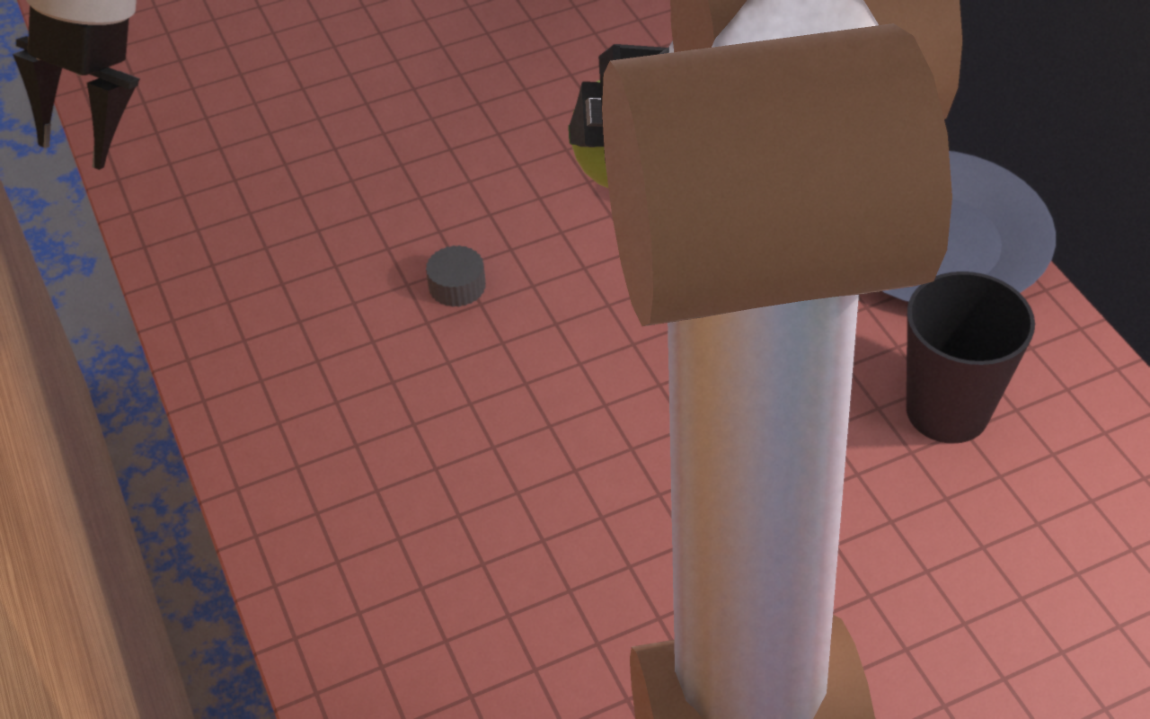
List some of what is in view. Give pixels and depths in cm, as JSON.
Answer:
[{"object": "cup", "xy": [966, 332], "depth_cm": 111.8}]

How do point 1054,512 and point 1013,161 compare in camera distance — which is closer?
point 1054,512

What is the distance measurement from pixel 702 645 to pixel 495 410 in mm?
457

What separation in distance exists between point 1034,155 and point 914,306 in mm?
661

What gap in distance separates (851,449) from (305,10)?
2.299 feet

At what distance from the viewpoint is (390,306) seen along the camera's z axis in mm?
1219

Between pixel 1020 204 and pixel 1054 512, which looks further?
pixel 1020 204

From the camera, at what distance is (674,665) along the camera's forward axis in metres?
0.773

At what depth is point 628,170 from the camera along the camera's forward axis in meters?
0.560

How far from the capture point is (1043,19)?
156.0 centimetres

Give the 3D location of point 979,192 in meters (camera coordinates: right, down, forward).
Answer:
(0.332, -0.137, 1.270)

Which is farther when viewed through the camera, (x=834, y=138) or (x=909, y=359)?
(x=909, y=359)

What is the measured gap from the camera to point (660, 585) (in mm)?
1046

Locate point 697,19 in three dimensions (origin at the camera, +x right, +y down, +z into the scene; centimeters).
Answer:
(5.4, -14.9, 67.8)

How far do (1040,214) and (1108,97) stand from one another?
0.335m

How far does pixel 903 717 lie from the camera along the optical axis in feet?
3.208

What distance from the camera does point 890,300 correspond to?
1.209 meters

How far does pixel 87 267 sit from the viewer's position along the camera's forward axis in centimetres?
218.3
